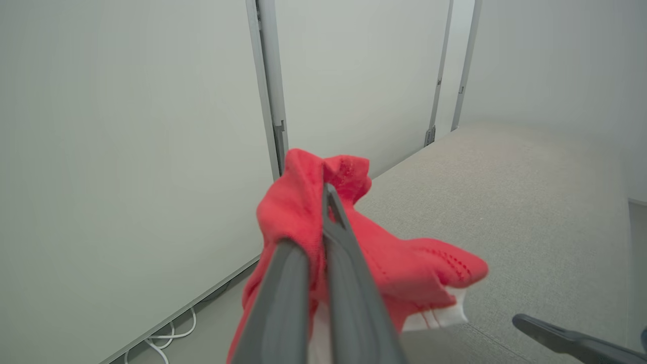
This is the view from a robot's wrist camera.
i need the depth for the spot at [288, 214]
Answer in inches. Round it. It's roughly 3 inches from the lens.
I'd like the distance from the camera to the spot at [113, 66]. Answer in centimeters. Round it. Close to 43 centimeters.
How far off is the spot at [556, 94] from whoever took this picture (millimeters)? Maybe 1002 millimeters.
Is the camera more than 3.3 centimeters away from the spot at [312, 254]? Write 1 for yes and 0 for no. 1
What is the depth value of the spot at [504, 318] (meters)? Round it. It's 0.34 meters away.
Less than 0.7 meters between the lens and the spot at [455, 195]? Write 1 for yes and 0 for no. 1
